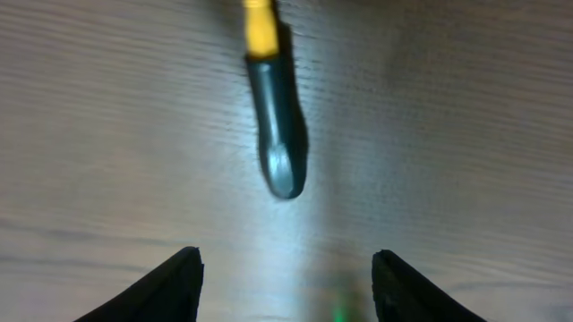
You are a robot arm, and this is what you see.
Distance from the end of the fingers to the screwdriver at <279, 146>, please. A rough figure will do. Say it as you would aloud. Answer: Five centimetres
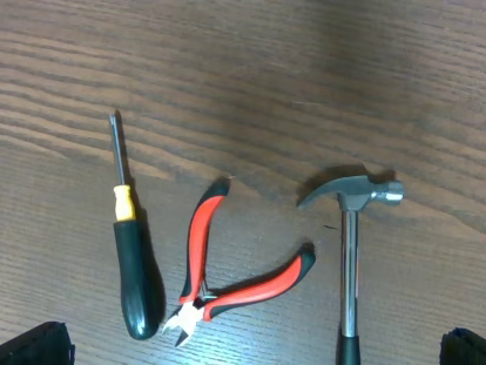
Distance from the end of the fingers to the screwdriver at <141, 286>, please. A rough figure will do. Say it as you would aloud. Answer: Sixteen centimetres
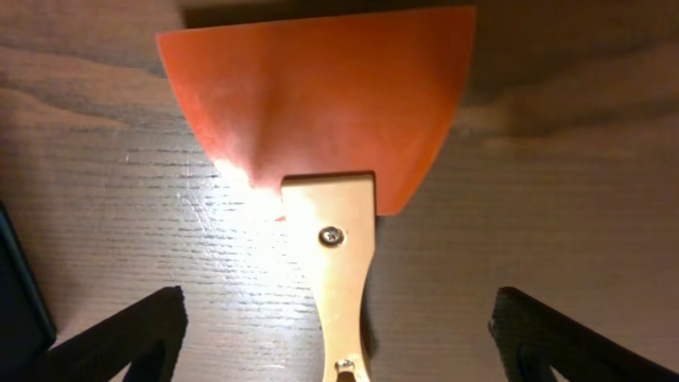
Distance from the end of the fingers to the scraper at <319, 97>, please. A rough figure will do. Say it as you would aloud. Answer: Seven centimetres
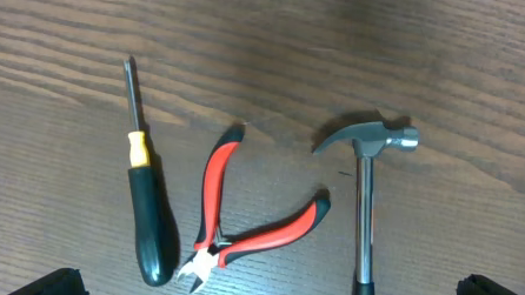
Distance from the end of the fingers to the hammer at <372, 138>, please. A rough figure will do. Say it as you would aloud. Answer: Seventeen centimetres
